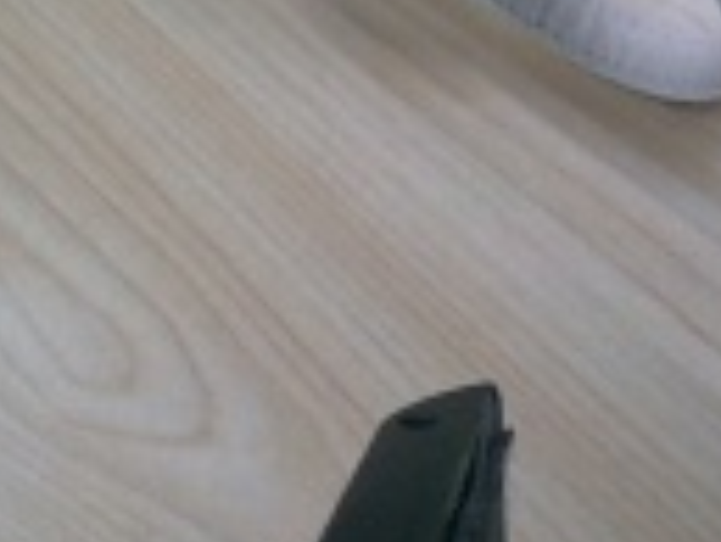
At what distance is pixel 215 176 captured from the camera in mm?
189

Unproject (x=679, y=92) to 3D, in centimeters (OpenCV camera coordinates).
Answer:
(4.5, -2.5, 16.9)

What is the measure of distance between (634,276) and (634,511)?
1.31 inches

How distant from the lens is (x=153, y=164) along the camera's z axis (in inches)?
7.54

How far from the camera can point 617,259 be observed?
0.560 feet

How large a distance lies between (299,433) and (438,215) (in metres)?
0.037

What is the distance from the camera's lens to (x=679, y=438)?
0.162 meters

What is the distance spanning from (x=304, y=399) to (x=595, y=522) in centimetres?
4.5

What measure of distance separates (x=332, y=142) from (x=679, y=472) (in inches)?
2.75

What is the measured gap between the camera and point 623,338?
6.60 inches

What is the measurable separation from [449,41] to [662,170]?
0.037m

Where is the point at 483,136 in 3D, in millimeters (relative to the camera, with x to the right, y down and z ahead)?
(18, -19, 180)

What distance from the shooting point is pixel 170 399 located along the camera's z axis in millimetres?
182

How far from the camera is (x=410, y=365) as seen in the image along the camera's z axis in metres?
0.174

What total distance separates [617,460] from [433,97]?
60mm

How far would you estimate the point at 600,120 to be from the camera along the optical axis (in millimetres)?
177

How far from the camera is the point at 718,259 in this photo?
167mm

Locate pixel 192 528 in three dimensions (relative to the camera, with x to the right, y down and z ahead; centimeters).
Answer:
(-2.3, 3.6, 17.6)
